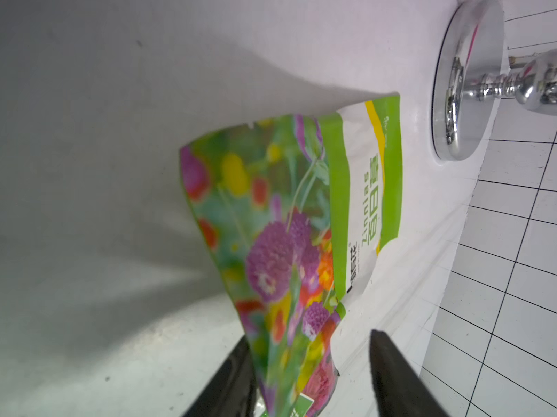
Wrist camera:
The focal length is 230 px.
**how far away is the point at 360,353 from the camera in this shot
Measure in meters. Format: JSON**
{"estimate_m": 0.241}

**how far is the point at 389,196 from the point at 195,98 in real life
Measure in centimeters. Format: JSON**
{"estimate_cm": 16.3}

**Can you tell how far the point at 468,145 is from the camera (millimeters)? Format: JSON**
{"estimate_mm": 258}

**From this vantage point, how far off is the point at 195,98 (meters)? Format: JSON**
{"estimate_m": 0.081}

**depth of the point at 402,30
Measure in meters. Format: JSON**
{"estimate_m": 0.145}

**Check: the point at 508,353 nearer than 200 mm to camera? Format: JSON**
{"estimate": false}

